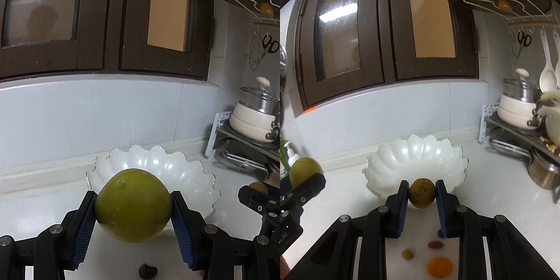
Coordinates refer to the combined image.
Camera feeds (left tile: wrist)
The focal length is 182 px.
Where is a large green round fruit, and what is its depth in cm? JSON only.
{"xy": [133, 205], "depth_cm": 8.9}
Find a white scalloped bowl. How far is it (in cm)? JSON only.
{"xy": [197, 172], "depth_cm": 43.1}
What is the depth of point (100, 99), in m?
0.41
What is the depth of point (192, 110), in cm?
55.7
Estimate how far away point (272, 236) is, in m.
0.08
